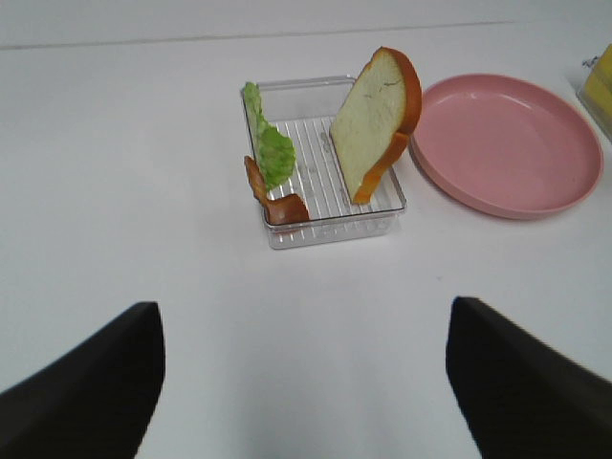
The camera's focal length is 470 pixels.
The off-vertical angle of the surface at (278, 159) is 82 degrees.
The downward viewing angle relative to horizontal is 57 degrees.
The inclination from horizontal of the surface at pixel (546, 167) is 3 degrees.
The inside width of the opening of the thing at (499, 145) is 19.0cm.
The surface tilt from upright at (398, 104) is 18 degrees.
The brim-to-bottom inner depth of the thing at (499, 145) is 2.5cm.
